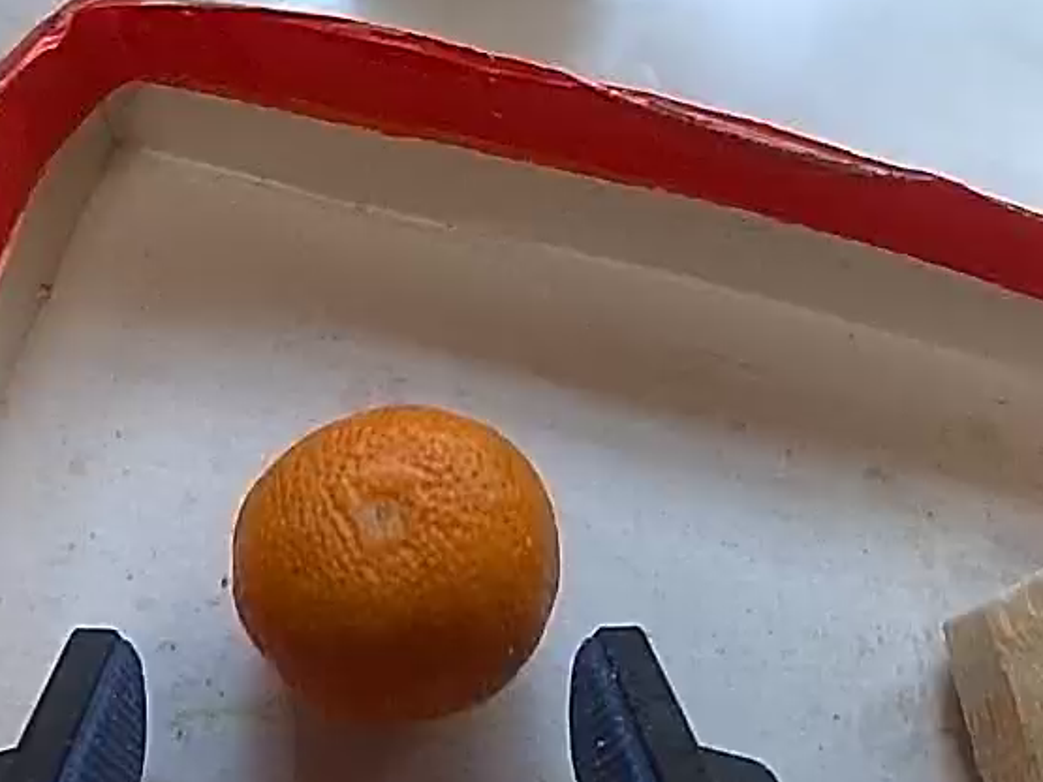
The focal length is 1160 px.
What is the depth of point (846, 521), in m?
0.148
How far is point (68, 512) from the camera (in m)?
0.144
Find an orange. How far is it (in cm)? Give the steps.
Location: (395, 555)
Edge pixels: (233, 564), (559, 564)
Apparent span = 559 − 233 = 326 px
Actual span ≈ 3.4 cm
Depth = focal length × actual span / apparent span = 1160 × 3.4 / 326 = 12.1 cm
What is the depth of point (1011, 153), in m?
0.189
